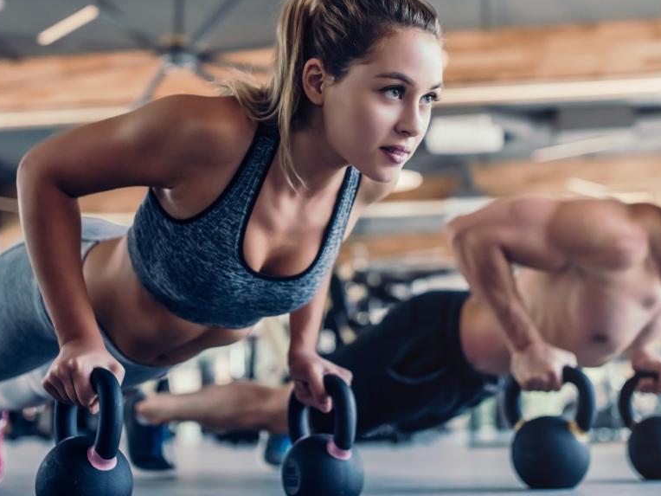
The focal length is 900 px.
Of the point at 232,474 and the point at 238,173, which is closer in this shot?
the point at 238,173

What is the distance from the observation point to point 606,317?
2035 millimetres

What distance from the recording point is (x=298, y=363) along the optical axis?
59.3 inches

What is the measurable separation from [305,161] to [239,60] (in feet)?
15.4

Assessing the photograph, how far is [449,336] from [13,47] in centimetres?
475

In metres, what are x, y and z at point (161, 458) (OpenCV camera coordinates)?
(-0.45, 0.56, 2.36)

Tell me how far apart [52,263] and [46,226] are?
0.05 meters

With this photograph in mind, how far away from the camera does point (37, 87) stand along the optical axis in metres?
6.04

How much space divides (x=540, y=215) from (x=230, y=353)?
697 centimetres

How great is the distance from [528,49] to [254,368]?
8.56 ft

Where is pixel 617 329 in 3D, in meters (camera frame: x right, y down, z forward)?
(0.65, 0.18, 2.05)

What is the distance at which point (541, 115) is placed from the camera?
718cm

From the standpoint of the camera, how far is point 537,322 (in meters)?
2.14

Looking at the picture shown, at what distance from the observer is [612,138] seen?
7.58 metres

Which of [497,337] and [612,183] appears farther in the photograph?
[612,183]

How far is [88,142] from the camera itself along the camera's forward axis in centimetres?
122

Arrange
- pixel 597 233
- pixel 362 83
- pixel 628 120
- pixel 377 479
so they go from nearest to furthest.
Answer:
pixel 362 83, pixel 597 233, pixel 377 479, pixel 628 120

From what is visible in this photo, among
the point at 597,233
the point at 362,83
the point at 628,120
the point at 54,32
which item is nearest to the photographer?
the point at 362,83

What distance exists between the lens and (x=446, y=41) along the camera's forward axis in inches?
228

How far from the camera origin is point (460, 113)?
6.42 m

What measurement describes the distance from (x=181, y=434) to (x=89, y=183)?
29.4ft

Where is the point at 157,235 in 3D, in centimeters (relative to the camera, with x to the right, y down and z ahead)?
(-26, -2, 135)
